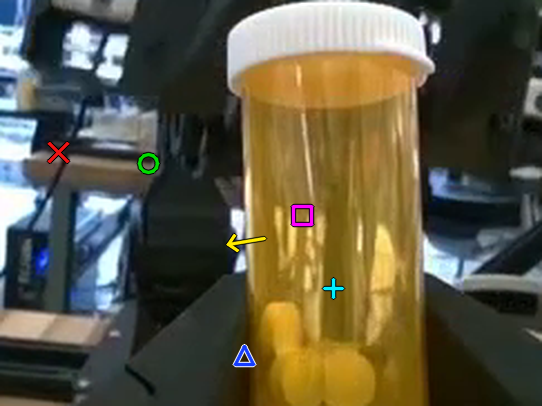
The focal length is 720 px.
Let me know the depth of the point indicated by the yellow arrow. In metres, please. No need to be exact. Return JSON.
{"value_m": 0.55}
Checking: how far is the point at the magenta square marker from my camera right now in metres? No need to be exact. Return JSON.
{"value_m": 0.08}
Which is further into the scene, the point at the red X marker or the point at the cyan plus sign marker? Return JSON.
{"value": "point at the red X marker"}
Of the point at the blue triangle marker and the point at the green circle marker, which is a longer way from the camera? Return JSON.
{"value": "point at the green circle marker"}
